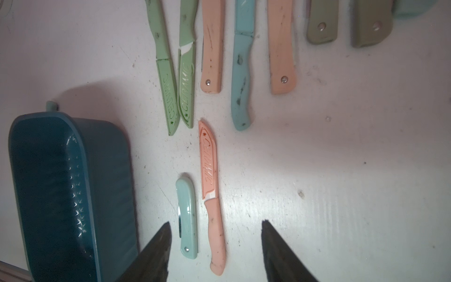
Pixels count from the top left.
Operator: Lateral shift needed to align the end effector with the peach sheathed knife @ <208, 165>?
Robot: Left: 1.4 centimeters.
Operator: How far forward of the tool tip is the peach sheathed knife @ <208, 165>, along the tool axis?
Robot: ~9.2 centimeters.
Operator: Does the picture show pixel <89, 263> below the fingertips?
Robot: Yes.
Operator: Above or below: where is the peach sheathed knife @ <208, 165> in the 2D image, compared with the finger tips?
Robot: Above.
